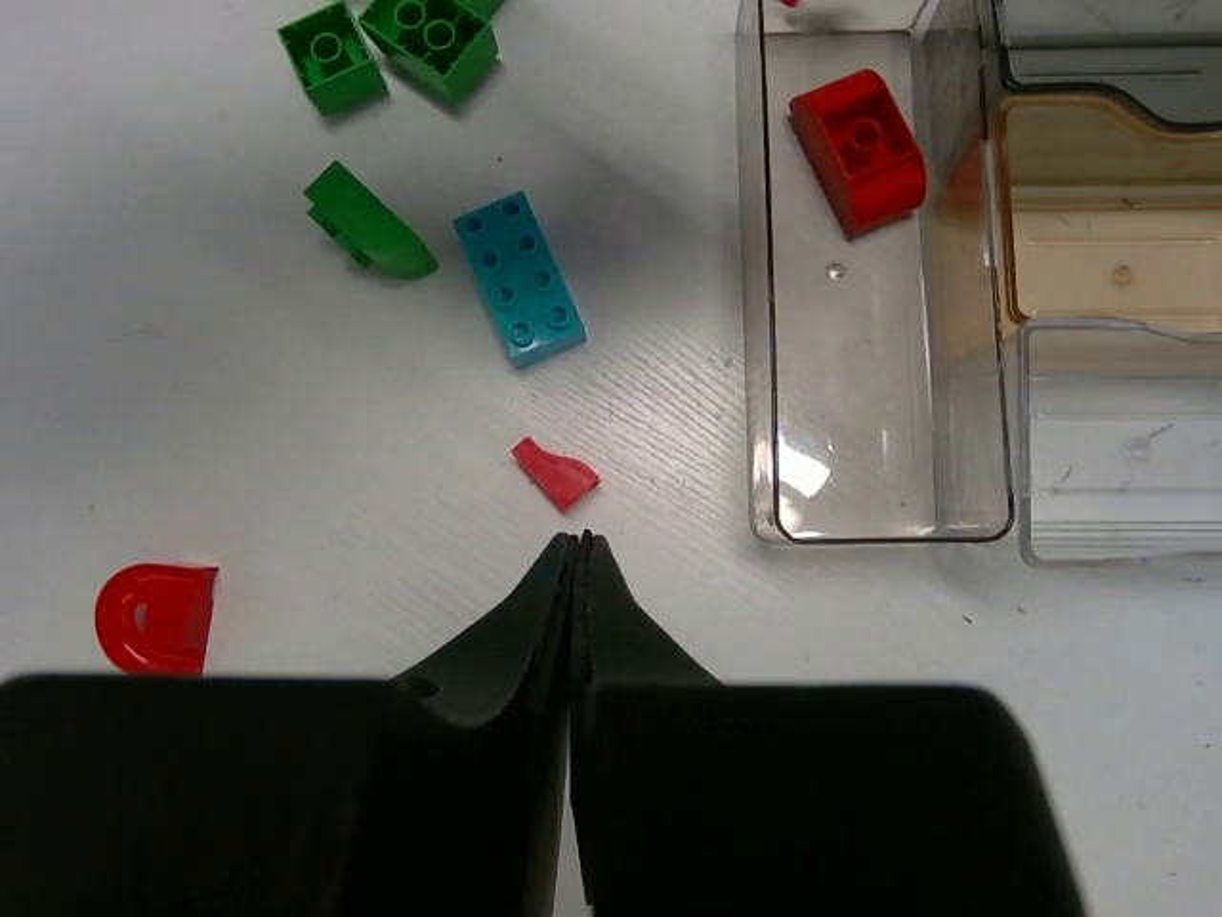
The cyan-blue brick seen at <531, 310> has a width of 30 millimetres.
The small green brick seen at <337, 71> has a depth from the camera of 313 millimetres.
Judging from the image, the cyan-blue brick seen at <531, 310> is about 66 millimetres long.
